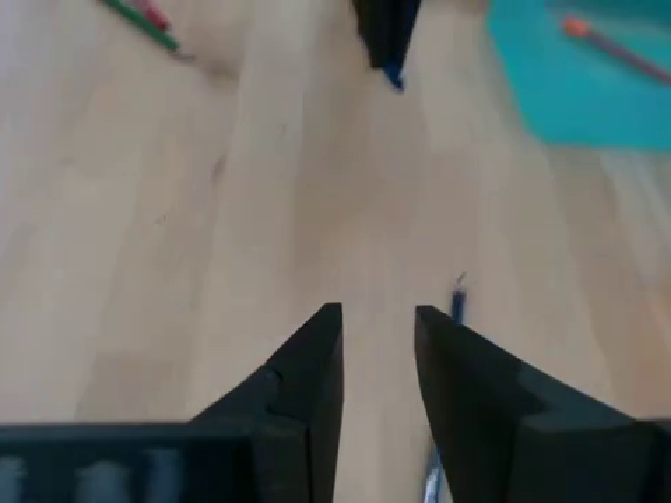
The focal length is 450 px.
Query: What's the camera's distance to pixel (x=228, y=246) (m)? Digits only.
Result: 0.262
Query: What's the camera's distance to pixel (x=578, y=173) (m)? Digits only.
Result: 0.345
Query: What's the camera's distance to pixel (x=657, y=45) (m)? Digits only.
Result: 0.464
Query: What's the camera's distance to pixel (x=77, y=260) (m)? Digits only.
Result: 0.242
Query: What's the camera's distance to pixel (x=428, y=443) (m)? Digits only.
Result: 0.224
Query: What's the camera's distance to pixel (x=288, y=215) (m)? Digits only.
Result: 0.280
